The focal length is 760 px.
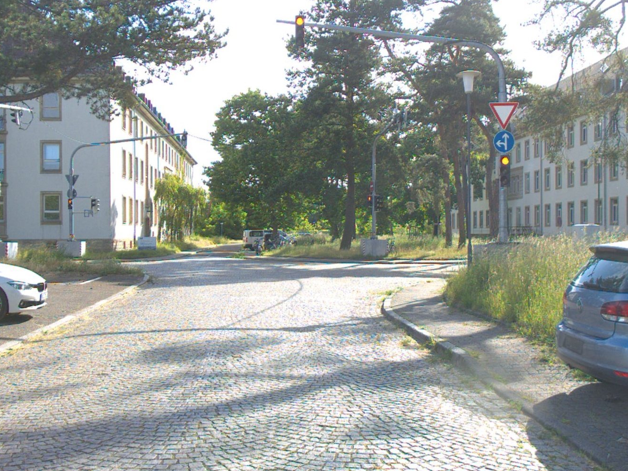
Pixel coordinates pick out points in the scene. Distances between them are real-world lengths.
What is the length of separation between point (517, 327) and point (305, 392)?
4.99 metres

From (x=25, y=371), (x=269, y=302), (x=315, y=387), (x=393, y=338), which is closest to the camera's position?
(x=315, y=387)

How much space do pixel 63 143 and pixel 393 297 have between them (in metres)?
41.1

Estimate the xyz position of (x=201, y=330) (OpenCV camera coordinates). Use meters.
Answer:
(-1.76, 1.42, 11.85)

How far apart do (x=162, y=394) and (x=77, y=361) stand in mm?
2410

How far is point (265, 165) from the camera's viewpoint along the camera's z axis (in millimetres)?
62369

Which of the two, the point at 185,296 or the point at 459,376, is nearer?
the point at 459,376

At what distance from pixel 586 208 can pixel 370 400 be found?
67.9 meters

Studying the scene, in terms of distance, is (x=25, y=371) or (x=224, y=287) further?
(x=224, y=287)

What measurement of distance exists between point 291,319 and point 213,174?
49.9 metres

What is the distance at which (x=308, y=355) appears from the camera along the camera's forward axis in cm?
966

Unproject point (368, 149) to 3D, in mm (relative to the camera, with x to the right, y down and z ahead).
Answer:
(3301, -5000, 46936)

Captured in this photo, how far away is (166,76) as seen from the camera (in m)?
25.2

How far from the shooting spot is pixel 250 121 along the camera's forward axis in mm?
62308

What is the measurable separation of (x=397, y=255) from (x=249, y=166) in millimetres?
26250

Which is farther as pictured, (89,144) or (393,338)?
(89,144)

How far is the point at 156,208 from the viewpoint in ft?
254

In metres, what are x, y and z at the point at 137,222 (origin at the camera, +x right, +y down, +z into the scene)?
(-15.18, -1.02, 65.11)

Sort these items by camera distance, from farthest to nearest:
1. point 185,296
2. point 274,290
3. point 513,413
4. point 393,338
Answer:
point 274,290, point 185,296, point 393,338, point 513,413

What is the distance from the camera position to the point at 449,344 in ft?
32.6

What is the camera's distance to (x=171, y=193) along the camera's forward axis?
72.5 m

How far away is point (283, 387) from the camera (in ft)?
25.0

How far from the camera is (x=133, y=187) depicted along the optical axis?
62.9m
